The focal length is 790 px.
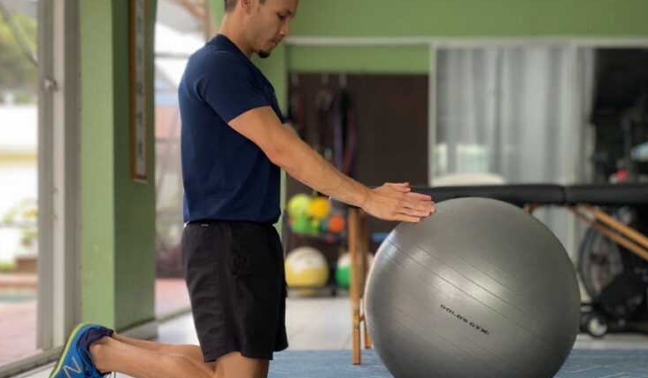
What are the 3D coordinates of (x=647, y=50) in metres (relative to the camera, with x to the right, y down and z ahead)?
(3.32, -1.42, 8.00)

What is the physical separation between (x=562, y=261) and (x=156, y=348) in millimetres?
1247

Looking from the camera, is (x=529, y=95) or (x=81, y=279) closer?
(x=81, y=279)

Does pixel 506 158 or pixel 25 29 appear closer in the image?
pixel 506 158

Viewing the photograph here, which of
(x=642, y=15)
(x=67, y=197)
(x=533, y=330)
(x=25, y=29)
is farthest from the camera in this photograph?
(x=25, y=29)

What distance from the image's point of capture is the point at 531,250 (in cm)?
215

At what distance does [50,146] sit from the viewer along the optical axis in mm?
3841

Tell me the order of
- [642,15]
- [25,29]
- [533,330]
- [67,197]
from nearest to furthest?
1. [533,330]
2. [67,197]
3. [642,15]
4. [25,29]

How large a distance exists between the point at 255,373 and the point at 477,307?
0.72m

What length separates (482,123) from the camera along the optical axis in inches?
323

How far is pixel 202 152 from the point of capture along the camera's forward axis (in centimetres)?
234

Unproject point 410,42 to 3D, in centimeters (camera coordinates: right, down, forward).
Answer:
(89, -151, 818)

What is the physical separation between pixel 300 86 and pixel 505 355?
635 centimetres

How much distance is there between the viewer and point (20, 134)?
12222mm

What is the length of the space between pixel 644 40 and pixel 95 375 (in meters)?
7.05

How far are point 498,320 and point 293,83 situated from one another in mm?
6361

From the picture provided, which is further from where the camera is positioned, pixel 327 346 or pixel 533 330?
pixel 327 346

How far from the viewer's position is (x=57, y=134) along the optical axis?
3864 millimetres

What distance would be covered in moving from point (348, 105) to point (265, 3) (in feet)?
18.7

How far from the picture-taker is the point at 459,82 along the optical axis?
8.20 metres

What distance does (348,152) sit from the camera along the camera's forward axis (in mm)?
8013

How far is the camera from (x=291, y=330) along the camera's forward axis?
480cm

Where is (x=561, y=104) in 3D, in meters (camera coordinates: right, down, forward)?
(2.46, -0.87, 8.09)
